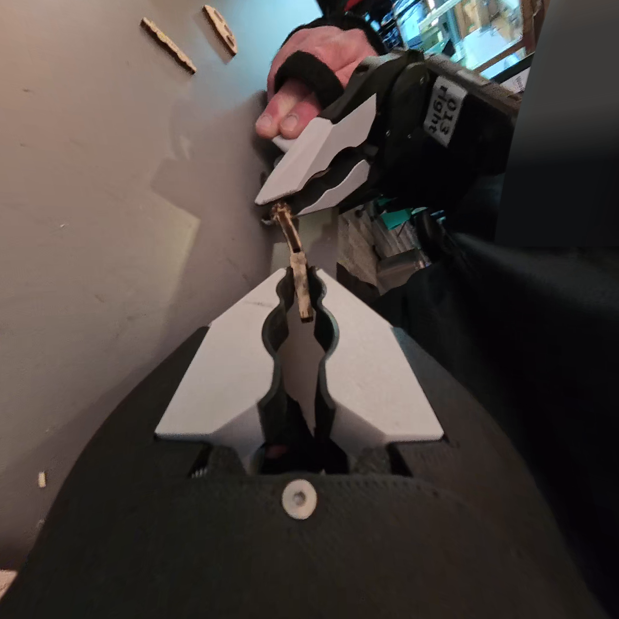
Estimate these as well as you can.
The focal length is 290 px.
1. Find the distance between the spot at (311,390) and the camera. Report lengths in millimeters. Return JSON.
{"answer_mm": 196}
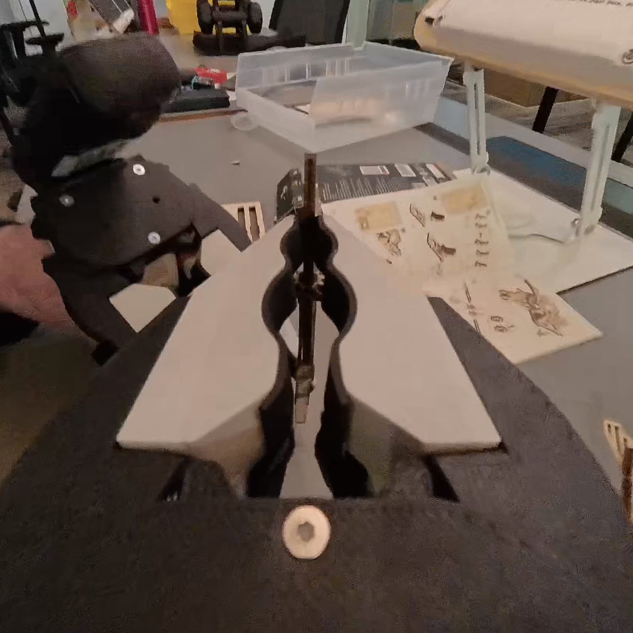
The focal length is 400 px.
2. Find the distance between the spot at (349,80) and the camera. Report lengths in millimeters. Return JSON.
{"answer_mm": 489}
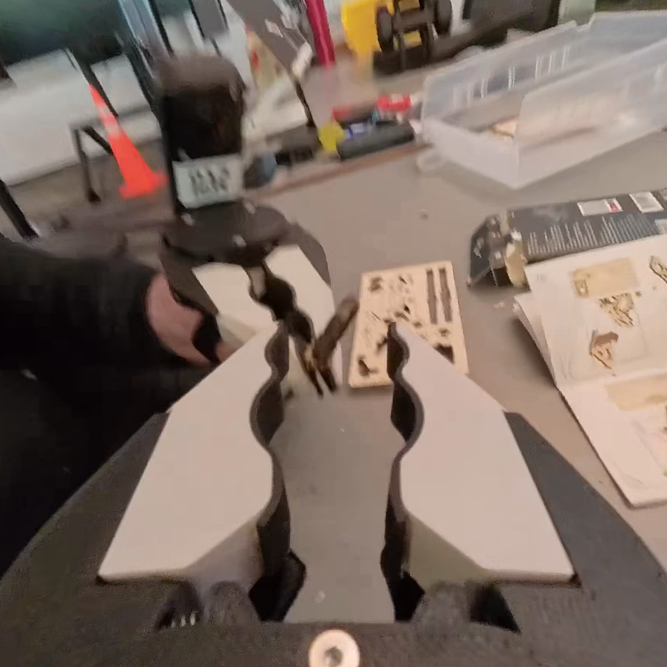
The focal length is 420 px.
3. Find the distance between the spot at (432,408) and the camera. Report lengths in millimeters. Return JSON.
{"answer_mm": 93}
